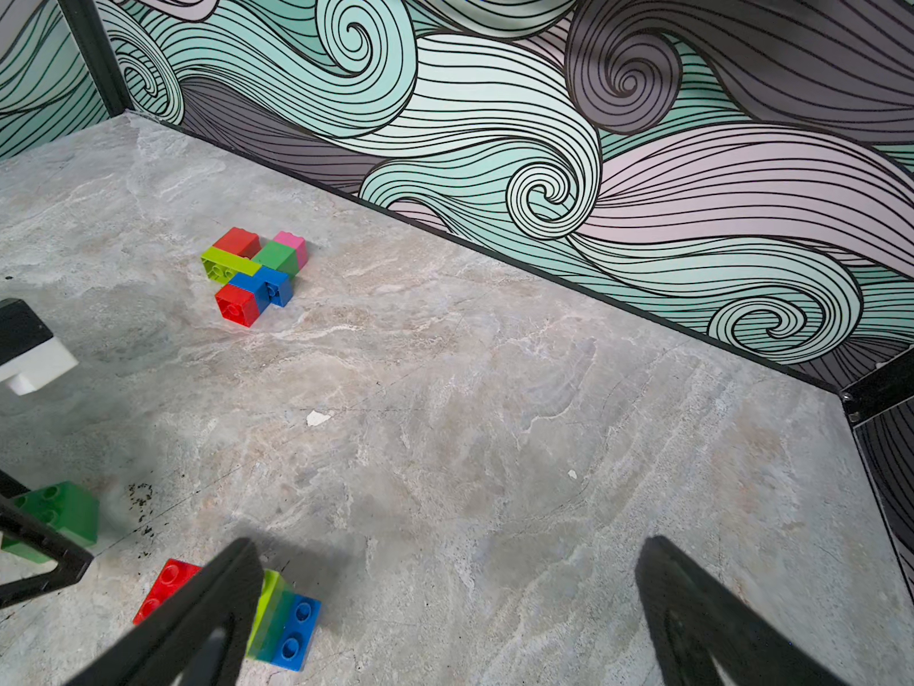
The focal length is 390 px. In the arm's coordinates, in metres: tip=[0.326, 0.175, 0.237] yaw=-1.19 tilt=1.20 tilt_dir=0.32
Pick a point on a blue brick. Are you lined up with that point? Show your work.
Blue brick: at (279, 282)
Where the gripper would land if lowered vertically: (385, 654)
Error right in the image ≈ -0.148 m
Error up in the image ≈ 0.296 m
Image right, in the arm's axes = (cos(yaw), sin(yaw)) = (cos(-1.19), sin(-1.19)) = (0.372, -0.928)
Image up, in the arm's axes = (-sin(yaw), cos(yaw)) = (0.928, 0.372)
Move = error right × image right + error up × image up = -0.148 × (0.372, -0.928) + 0.296 × (0.928, 0.372) = (0.220, 0.247) m
Goal = tip + move = (0.326, 0.175) + (0.220, 0.247) = (0.546, 0.422) m
Length of the move = √(0.220² + 0.247²) = 0.331 m
Lined up (within 0.02 m)? 0.331 ≥ 0.02, so no
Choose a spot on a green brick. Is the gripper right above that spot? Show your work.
Green brick: at (62, 503)
Where the gripper would land if lowered vertically: (385, 654)
Error right in the image ≈ -0.224 m
Error up in the image ≈ 0.066 m
Image right, in the arm's axes = (cos(yaw), sin(yaw)) = (cos(-1.19), sin(-1.19)) = (0.372, -0.928)
Image up, in the arm's axes = (-sin(yaw), cos(yaw)) = (0.928, 0.372)
Move = error right × image right + error up × image up = -0.224 × (0.372, -0.928) + 0.066 × (0.928, 0.372) = (-0.022, 0.232) m
Goal = tip + move = (0.326, 0.175) + (-0.022, 0.232) = (0.304, 0.407) m
Length of the move = √((-0.022)² + 0.232²) = 0.233 m
Lined up (within 0.02 m)? 0.233 ≥ 0.02, so no
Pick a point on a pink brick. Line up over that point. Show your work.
Pink brick: at (287, 239)
Where the gripper would land if lowered vertically: (385, 654)
Error right in the image ≈ -0.158 m
Error up in the image ≈ 0.366 m
Image right, in the arm's axes = (cos(yaw), sin(yaw)) = (cos(-1.19), sin(-1.19)) = (0.372, -0.928)
Image up, in the arm's axes = (-sin(yaw), cos(yaw)) = (0.928, 0.372)
Move = error right × image right + error up × image up = -0.158 × (0.372, -0.928) + 0.366 × (0.928, 0.372) = (0.281, 0.283) m
Goal = tip + move = (0.326, 0.175) + (0.281, 0.283) = (0.607, 0.458) m
Length of the move = √(0.281² + 0.283²) = 0.399 m
Lined up already (within 0.02 m)? 0.399 ≥ 0.02, so no
